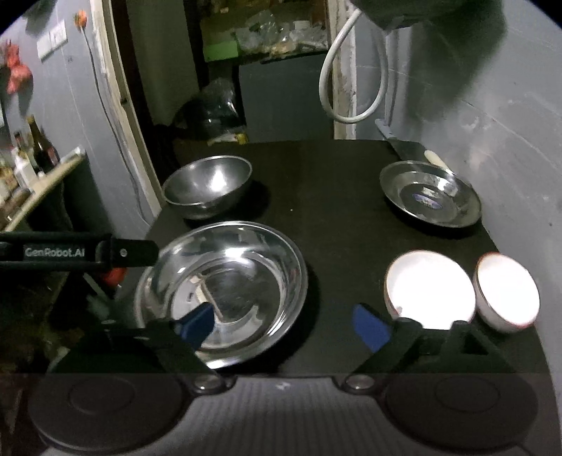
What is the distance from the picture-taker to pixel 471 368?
0.053 meters

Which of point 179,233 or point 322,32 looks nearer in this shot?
point 179,233

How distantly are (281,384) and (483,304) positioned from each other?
222mm

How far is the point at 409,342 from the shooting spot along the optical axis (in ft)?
0.241

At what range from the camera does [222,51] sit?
1442mm

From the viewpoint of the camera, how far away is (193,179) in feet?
1.211

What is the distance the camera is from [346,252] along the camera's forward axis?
0.289 m

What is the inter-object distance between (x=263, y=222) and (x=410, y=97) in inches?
18.78

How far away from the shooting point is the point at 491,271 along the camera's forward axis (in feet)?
0.657

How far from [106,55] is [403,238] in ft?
3.223

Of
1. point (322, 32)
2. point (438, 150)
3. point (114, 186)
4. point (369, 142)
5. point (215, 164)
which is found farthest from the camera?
point (322, 32)

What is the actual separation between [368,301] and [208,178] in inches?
11.27

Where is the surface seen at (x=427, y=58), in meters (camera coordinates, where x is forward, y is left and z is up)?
(0.358, -0.279, 0.366)

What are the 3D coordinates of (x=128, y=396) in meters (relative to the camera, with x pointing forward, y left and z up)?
(0.043, 0.036, -0.034)

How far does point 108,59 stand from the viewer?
541mm

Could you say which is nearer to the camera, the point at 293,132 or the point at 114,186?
the point at 114,186

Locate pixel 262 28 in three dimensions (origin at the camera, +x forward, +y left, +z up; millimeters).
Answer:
(1410, 172, 1562)

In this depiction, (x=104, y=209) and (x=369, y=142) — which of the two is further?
(x=104, y=209)

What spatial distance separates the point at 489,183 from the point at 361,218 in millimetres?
201

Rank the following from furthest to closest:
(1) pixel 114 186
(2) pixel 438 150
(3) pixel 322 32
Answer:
(3) pixel 322 32 > (1) pixel 114 186 > (2) pixel 438 150

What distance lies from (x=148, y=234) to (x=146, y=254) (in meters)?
0.202

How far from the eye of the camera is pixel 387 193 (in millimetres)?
330

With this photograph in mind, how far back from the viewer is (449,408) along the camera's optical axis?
1.53 inches
